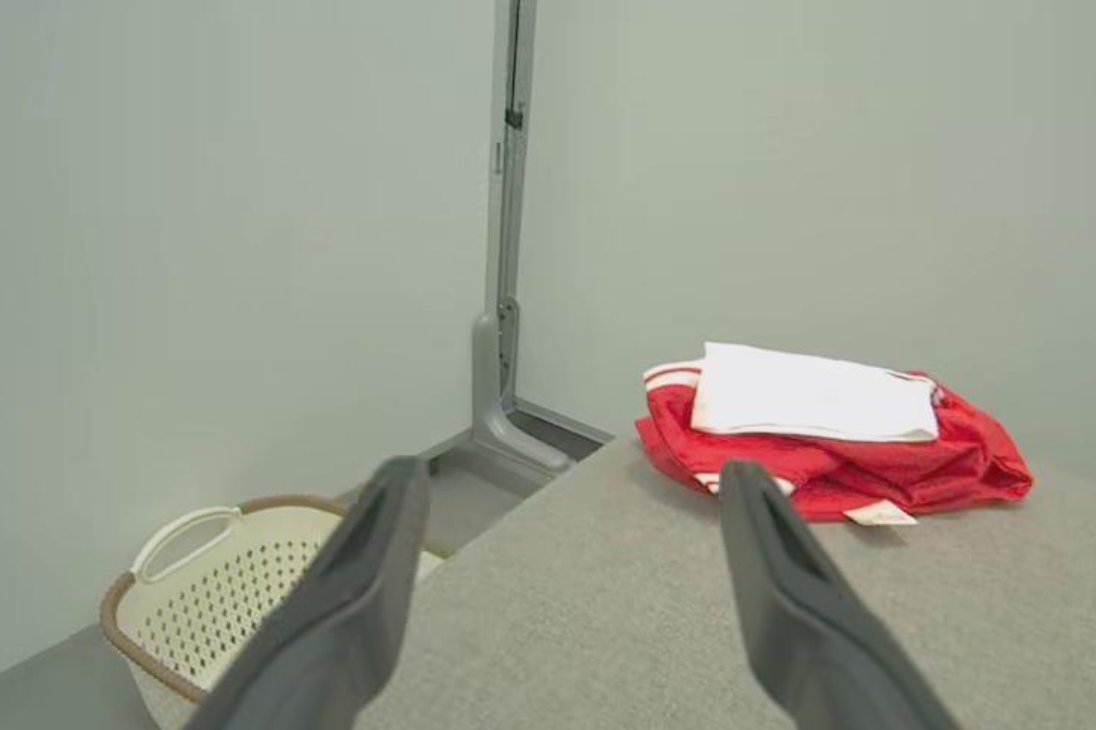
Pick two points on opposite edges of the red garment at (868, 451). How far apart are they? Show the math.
Actual span: about 23.0 cm
Opposite edges: (639, 432), (1023, 465)
Span in the image = sqrt((1023 - 639)^2 + (465 - 432)^2) = 385 px
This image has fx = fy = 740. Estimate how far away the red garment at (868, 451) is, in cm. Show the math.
Depth = focal length * actual span / span in the image = 740 * 23.0 / 385 = 44.2 cm
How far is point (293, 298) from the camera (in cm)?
71.8
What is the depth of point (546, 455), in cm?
101.1
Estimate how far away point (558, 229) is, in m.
1.01
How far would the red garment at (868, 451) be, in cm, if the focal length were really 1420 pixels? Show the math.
Depth = focal length * actual span / span in the image = 1420 * 23.0 / 385 = 84.8 cm
